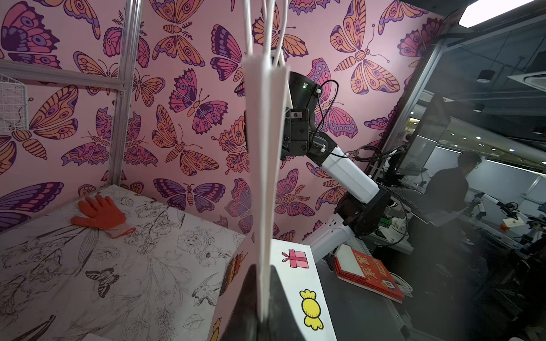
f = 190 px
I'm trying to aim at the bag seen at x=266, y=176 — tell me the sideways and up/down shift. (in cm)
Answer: right by 0.0; up by 6.0
